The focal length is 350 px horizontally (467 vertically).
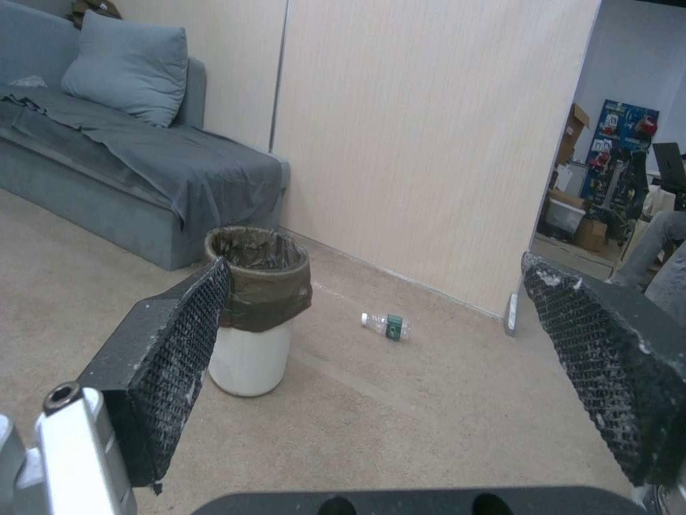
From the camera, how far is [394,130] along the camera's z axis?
1.669 meters

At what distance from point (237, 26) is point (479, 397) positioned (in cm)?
174.5

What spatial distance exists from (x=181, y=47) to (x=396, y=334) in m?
1.527

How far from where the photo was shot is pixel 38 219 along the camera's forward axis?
4.346ft

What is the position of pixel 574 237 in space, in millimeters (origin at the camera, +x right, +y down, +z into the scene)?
(2647, -195, 3982)

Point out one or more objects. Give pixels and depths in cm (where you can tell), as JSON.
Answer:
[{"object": "trash bin", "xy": [255, 314], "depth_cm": 79.1}, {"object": "clear green-labelled bottle", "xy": [385, 325]}]

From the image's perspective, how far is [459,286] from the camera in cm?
171.4

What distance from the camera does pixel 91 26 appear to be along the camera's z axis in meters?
1.833

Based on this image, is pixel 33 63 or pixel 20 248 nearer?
pixel 20 248

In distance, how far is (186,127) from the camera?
5.959ft

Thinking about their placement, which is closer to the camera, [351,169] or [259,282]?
[259,282]

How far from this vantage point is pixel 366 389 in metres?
0.984

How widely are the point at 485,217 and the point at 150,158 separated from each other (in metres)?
1.384

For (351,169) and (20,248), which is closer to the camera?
(20,248)

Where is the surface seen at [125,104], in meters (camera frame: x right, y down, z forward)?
(-1.062, -0.565, 1.685)

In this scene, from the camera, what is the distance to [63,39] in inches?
72.52

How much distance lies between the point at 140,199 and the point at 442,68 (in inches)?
50.90

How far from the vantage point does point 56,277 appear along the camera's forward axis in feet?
3.490
